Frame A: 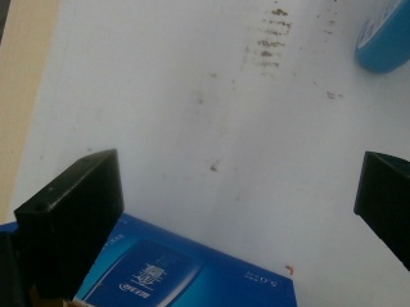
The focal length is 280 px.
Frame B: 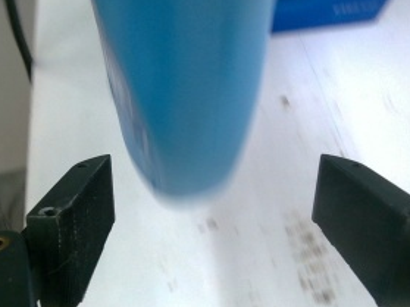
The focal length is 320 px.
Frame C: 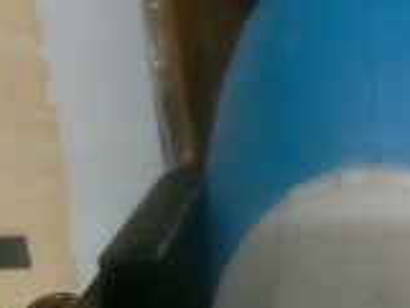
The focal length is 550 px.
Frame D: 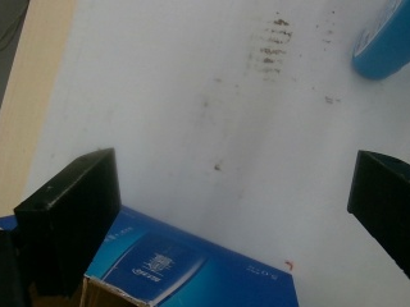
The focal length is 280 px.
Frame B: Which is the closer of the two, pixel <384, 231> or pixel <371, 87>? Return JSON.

{"estimate": "pixel <384, 231>"}

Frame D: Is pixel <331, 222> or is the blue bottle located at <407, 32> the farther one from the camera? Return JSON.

{"estimate": "pixel <331, 222>"}

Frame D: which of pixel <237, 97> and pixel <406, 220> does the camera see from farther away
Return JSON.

{"estimate": "pixel <237, 97>"}

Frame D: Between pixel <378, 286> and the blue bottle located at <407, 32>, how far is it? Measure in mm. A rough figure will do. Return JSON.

{"estimate_mm": 248}

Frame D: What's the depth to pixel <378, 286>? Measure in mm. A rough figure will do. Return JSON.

{"estimate_mm": 290}

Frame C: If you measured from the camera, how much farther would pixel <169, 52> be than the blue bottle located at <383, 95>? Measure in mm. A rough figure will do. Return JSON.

{"estimate_mm": 57}

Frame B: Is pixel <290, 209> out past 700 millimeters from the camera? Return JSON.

{"estimate": false}

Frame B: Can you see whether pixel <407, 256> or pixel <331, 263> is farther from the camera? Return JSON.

{"estimate": "pixel <331, 263>"}

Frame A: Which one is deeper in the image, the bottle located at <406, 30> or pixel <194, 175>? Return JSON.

{"estimate": "pixel <194, 175>"}

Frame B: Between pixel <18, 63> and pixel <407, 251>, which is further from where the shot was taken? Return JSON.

{"estimate": "pixel <18, 63>"}

